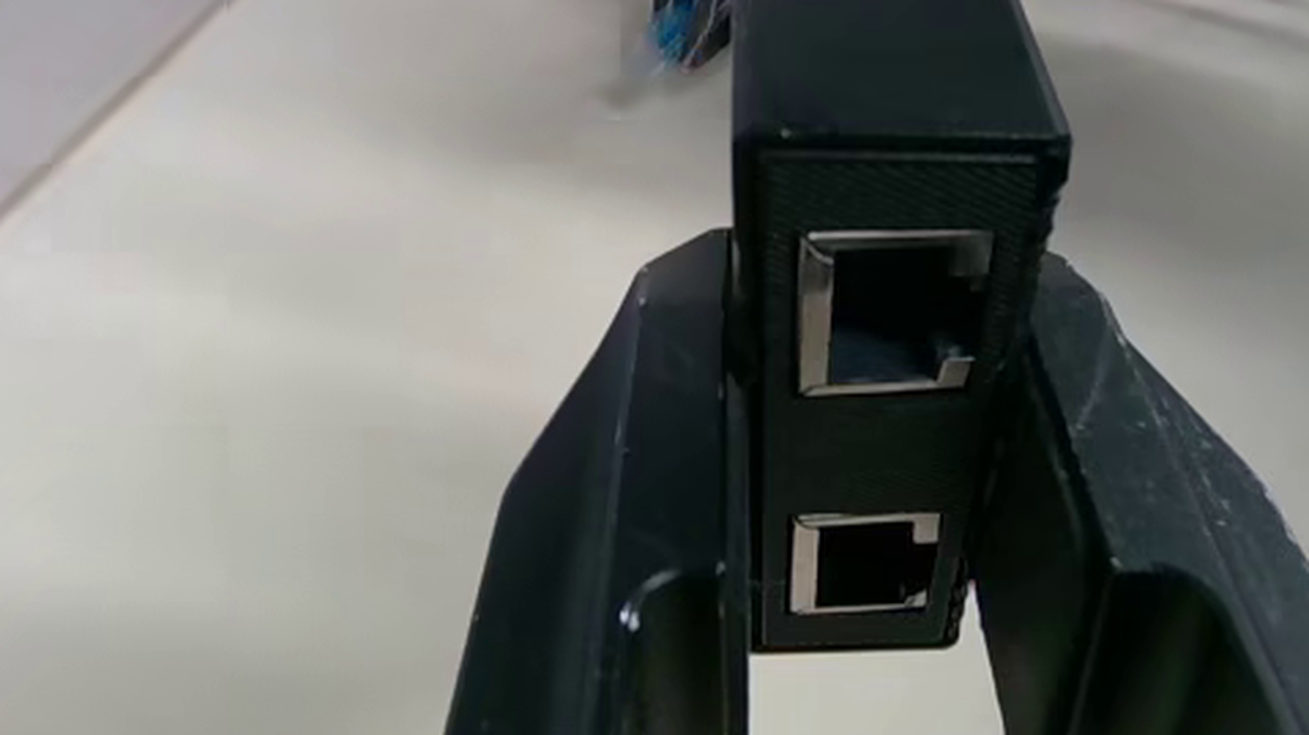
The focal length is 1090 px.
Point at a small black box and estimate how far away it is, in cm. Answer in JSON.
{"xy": [900, 127], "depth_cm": 6.4}
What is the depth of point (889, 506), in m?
0.079
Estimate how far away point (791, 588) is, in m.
0.084
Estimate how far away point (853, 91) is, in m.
0.066
